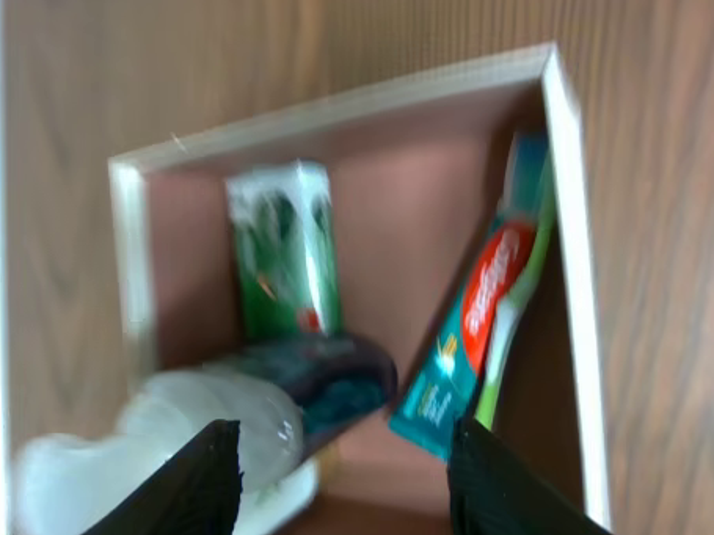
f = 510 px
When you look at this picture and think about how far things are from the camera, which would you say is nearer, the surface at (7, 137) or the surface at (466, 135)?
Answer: the surface at (466, 135)
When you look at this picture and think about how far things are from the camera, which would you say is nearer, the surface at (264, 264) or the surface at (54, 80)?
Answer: the surface at (264, 264)
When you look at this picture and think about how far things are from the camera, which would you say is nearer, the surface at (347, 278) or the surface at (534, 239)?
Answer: the surface at (534, 239)
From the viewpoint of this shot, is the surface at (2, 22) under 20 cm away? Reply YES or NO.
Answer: NO
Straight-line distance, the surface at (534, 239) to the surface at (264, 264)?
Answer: 13.3 cm
